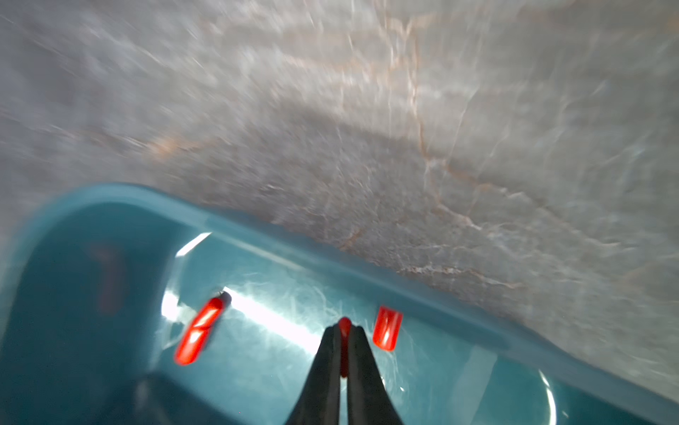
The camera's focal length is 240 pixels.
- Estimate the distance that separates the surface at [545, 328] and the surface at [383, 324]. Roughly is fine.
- Around 9 cm.
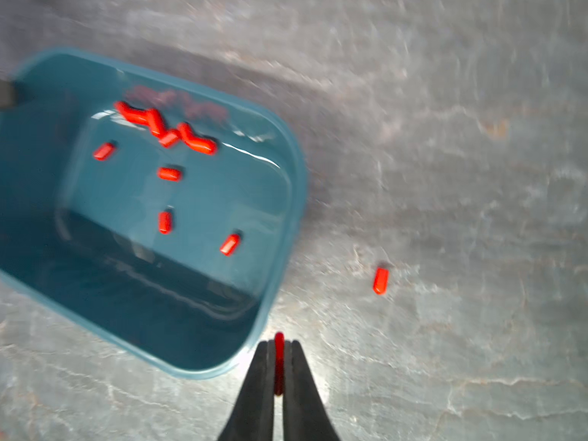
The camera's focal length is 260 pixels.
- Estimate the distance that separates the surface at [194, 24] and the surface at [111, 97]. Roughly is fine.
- Around 10 cm.
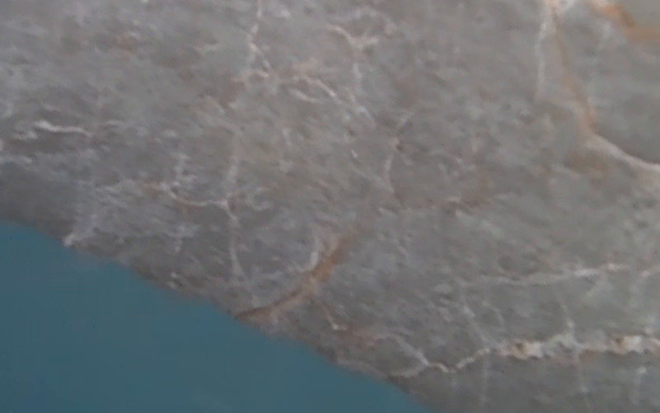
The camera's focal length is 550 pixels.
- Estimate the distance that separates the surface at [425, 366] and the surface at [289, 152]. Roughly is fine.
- Around 4 cm.
